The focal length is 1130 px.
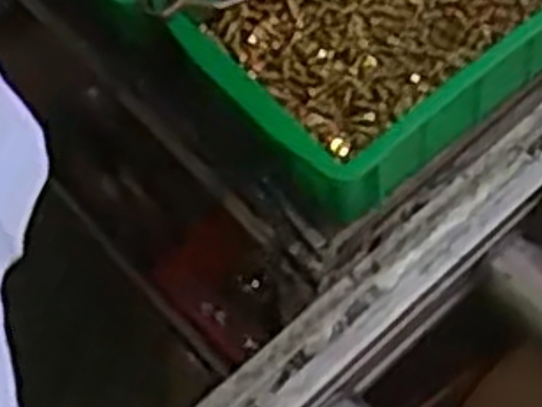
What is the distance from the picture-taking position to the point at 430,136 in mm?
680

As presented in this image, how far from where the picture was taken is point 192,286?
105.0 centimetres

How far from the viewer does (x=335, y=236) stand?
0.667 m

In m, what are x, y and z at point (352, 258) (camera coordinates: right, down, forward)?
(0.049, 0.032, 0.676)

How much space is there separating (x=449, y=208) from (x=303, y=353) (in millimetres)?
126

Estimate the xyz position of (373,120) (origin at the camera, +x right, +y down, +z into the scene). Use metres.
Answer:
(0.062, -0.050, 0.678)

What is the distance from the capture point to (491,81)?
0.691m

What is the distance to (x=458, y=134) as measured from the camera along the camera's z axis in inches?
27.66

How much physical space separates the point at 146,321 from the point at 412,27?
48.1cm

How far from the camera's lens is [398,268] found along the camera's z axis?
0.674 meters

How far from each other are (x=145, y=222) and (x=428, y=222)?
0.501m

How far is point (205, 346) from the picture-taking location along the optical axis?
1077mm

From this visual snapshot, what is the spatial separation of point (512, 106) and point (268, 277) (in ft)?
1.218

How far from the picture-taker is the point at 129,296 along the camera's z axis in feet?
3.611

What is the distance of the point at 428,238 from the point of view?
0.681 m

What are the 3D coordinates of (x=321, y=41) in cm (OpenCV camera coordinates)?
(3.2, -10.3, 71.8)
